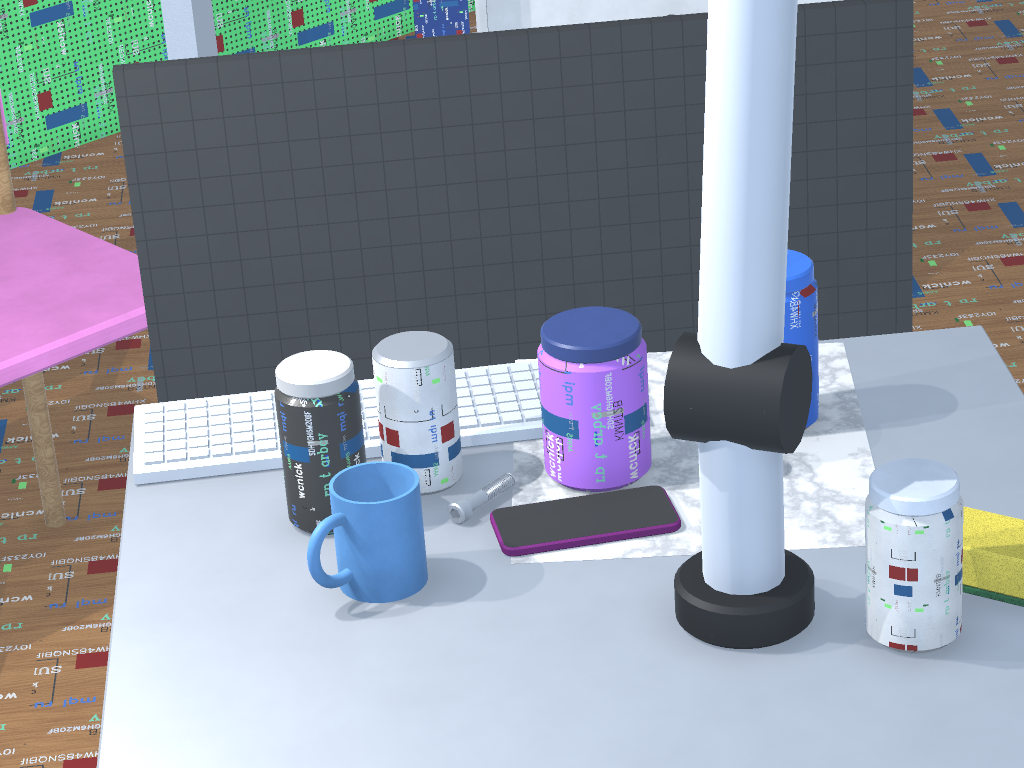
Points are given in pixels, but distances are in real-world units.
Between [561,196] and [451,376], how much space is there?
55.5 centimetres

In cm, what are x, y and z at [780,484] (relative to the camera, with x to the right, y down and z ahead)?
(19.3, 7.2, 185.1)

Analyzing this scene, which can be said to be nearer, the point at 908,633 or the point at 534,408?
the point at 908,633

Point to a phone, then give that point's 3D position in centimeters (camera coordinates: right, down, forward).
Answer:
(584, 520), at (5.7, 10.8, 204.0)

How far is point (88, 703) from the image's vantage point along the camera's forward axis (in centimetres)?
310.4

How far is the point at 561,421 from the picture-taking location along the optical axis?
2074mm

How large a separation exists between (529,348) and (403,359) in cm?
61.5

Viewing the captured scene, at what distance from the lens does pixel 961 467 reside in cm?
209.7

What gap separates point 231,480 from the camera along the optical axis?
84.98 inches

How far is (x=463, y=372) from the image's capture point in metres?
2.28

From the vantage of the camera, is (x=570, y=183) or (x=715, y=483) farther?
(x=570, y=183)

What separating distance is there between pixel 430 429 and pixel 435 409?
18mm

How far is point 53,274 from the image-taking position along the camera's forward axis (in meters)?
3.12

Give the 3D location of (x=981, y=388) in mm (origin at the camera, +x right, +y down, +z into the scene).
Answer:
(405, 4, 2223)

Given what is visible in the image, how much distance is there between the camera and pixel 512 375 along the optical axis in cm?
226.8

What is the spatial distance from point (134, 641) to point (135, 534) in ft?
0.55

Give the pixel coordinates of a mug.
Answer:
[373,533]

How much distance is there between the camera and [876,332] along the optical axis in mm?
2695

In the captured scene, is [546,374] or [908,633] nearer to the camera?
[908,633]
